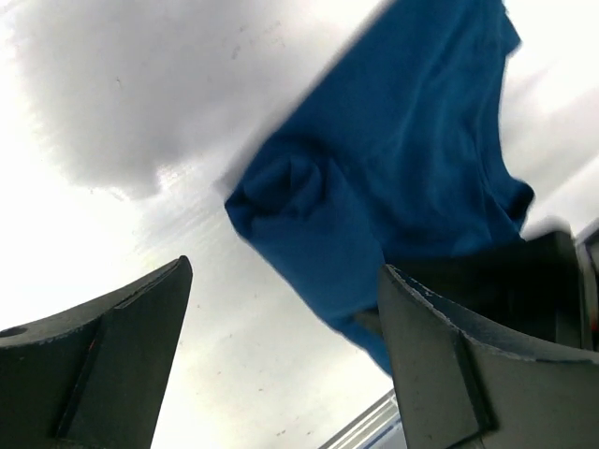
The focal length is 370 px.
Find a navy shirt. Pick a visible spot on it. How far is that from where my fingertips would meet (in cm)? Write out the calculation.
Where the fingertips would meet: at (283, 270), depth ≈ 14.9 cm
Navy shirt: at (402, 168), depth ≈ 23.5 cm
Ahead = object depth − fingertip depth = 23.5 − 14.9 = 8.6 cm
Right of the fingertips ≈ 7.3 cm
Down from the fingertips ≈ -5.5 cm
Straight-line distance = √(ahead² + right² + down²) = √(8.6² + 7.3² + (-5.5)²) = 12.5 cm
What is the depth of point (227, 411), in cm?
29.2
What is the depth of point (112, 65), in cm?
14.1
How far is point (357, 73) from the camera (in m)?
0.188
